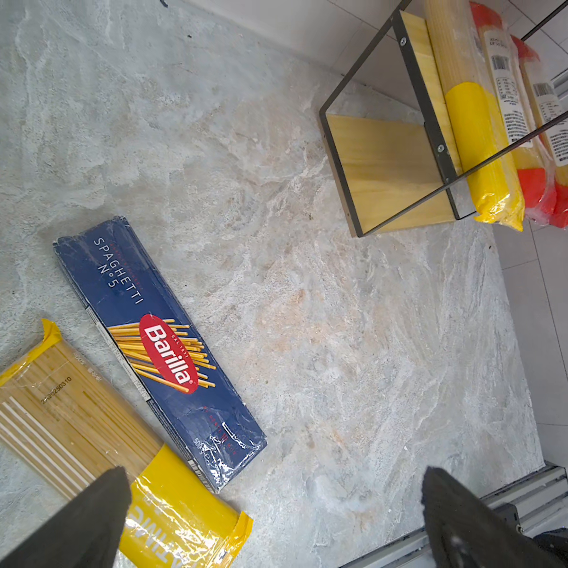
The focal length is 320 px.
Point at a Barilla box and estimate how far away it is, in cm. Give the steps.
Location: (134, 308)
Opposite edges: (85, 232), (239, 471)
Size in the image = sqrt((239 - 85)**2 + (471 - 232)**2) = 284 px
Actual size ~ 26.8 cm
Depth = focal length * actual size / size in the image = 320 * 26.8 / 284 = 30.2 cm
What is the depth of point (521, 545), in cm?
6.4
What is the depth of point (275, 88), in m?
0.52
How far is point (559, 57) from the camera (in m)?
0.64
